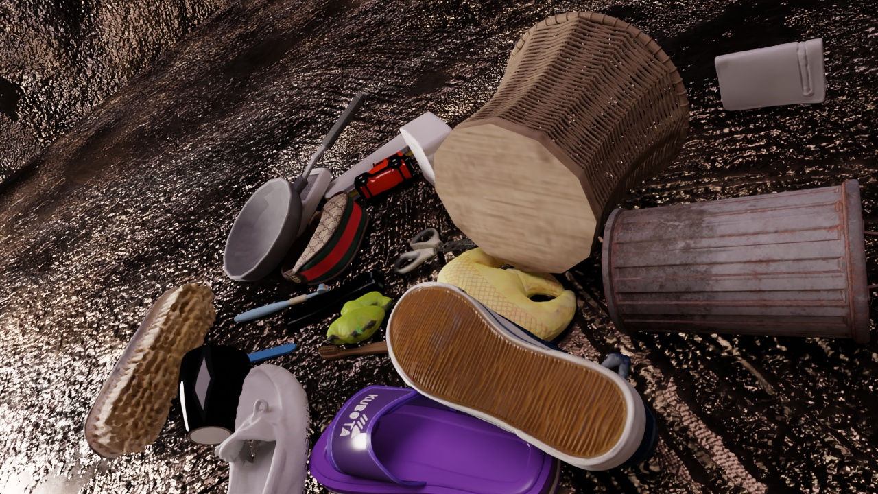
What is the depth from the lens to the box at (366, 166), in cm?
106.5
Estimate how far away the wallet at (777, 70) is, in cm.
75.6
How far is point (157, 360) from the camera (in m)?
0.842
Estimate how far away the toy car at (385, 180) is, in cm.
100.6
